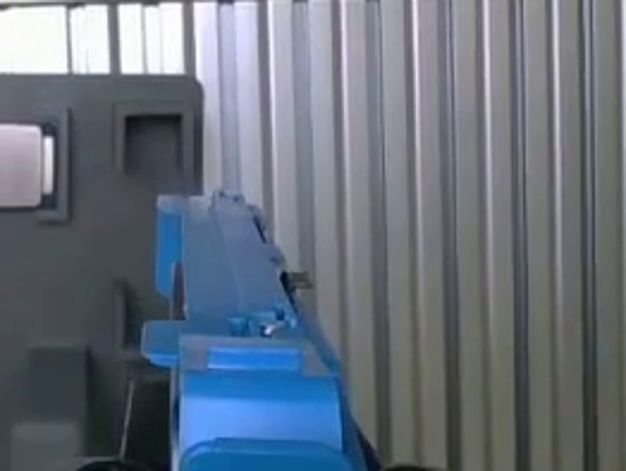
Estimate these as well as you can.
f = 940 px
Q1. How far is the ribbed aluminium desk at column 534, row 257 from me, looking through this camera? Report lengths in meters.
A1. 0.553m.

Q2. How much depth separates the point at column 209, row 230 from the point at column 474, row 142? Report lengths in meters.
A2. 0.348m.

Q3. please estimate depth for the point at column 469, row 194
Report lengths in meters.
A3. 0.538m.

Q4. Between the ribbed aluminium desk at column 534, row 257 and the point at column 474, row 142, how far is it? Report lengths in meters.
A4. 0.073m.

Q5. I'd like the distance from the camera to the point at column 366, row 144. Report lengths in meters.
A5. 0.520m.

Q6. What's the camera's distance to the point at column 381, row 65? Report lengths in meters.
A6. 0.516m.

Q7. Give me the depth of the point at column 342, row 249. Report lengths in meters.
A7. 0.528m.

Q8. Estimate the distance that separates the point at column 342, row 249 and the point at column 381, row 65. Report lengths in meters.
A8. 0.103m.

